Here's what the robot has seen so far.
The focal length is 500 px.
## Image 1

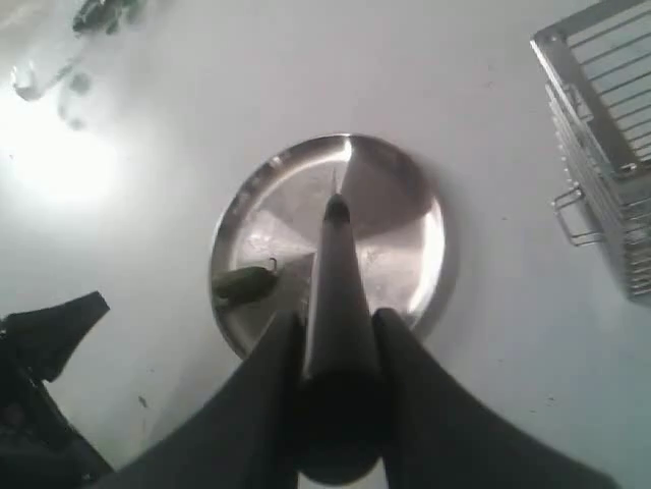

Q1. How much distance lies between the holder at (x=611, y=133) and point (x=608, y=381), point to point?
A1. around 0.235 meters

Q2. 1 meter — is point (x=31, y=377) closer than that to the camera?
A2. yes

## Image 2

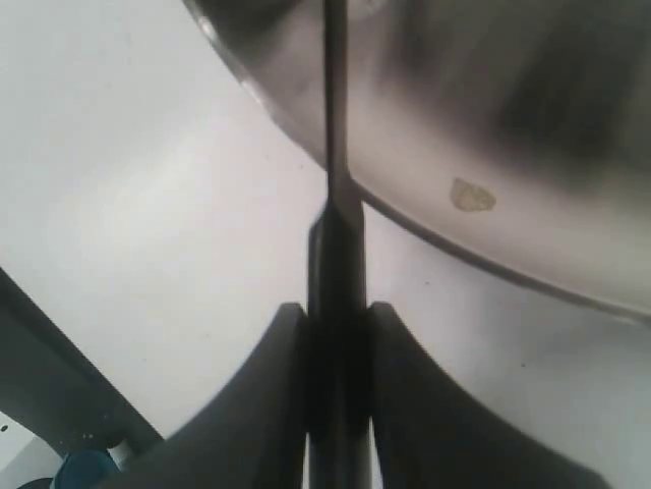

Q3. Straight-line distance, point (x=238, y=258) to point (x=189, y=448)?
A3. around 0.088 meters

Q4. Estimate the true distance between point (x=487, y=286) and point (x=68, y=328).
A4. around 0.161 meters

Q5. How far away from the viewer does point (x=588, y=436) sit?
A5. around 0.126 meters

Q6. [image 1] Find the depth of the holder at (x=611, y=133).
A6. around 0.220 meters

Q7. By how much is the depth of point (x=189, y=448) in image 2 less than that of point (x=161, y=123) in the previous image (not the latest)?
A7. 0.671 meters

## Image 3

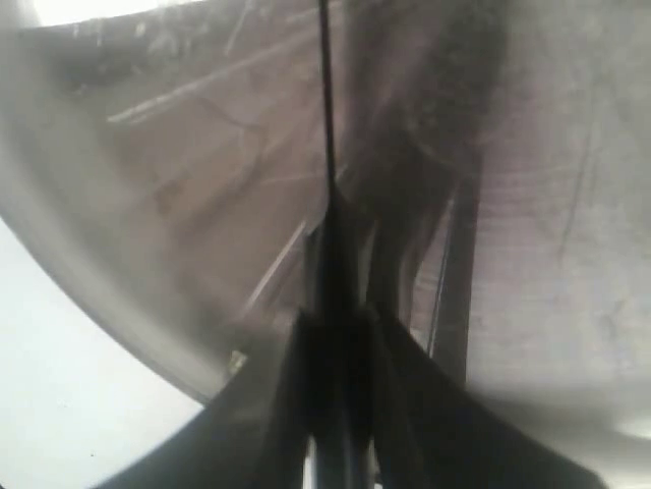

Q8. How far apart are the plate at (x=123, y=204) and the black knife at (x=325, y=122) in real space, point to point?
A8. around 0.065 meters

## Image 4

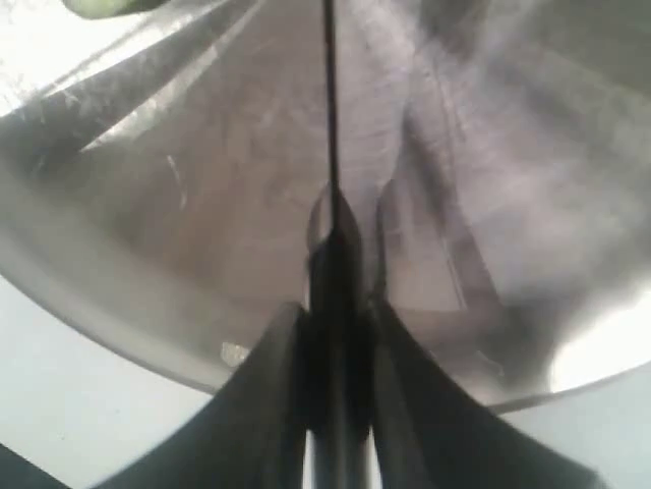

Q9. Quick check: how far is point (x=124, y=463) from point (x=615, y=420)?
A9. around 0.190 meters

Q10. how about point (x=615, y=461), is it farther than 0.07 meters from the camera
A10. yes

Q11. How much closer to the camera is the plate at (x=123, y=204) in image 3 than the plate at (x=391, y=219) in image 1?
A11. 0.363 meters

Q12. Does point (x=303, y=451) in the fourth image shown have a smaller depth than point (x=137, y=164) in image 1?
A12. yes

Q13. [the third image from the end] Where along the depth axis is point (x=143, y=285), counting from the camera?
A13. around 0.173 meters

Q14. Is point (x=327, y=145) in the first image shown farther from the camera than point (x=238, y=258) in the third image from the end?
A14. yes

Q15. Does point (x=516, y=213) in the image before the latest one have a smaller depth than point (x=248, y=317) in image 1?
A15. yes

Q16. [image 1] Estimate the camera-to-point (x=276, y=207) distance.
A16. around 0.573 meters

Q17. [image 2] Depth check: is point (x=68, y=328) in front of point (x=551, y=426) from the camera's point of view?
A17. no

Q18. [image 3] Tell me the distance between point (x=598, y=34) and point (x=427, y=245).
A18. around 0.059 meters

